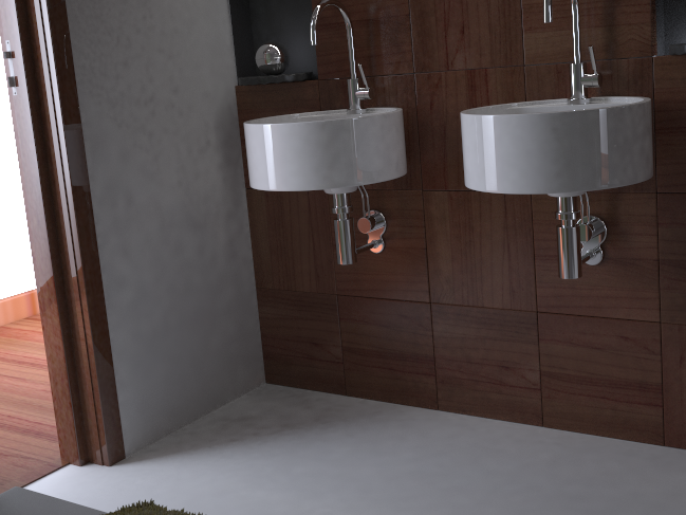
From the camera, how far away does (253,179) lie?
2.38 m

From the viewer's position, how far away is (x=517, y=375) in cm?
252

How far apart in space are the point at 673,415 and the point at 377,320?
0.85 metres

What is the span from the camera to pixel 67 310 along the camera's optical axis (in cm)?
246

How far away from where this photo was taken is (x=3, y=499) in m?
1.32

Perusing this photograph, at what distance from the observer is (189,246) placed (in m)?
2.72

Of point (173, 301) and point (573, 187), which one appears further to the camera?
point (173, 301)

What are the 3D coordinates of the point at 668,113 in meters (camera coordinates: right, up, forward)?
(0.75, 0.33, 2.14)

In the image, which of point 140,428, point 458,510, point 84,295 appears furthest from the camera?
point 140,428

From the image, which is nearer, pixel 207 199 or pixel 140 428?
pixel 140 428

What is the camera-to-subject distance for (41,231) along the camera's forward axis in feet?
7.89

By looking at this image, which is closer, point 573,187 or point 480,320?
point 573,187

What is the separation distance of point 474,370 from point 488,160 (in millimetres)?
800

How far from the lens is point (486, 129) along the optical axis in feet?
6.46

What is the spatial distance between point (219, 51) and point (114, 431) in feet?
3.72

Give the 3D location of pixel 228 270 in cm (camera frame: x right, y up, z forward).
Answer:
(-35, -4, 286)

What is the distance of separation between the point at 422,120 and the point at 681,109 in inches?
26.7

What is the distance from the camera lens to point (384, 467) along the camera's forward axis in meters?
2.36

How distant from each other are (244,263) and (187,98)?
554 millimetres

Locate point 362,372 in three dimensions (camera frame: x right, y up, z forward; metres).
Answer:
(0.06, -0.34, 2.81)

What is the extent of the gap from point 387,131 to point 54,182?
2.81 ft

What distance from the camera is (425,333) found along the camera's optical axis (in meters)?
2.66

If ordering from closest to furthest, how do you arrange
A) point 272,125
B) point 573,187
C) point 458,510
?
point 573,187
point 458,510
point 272,125
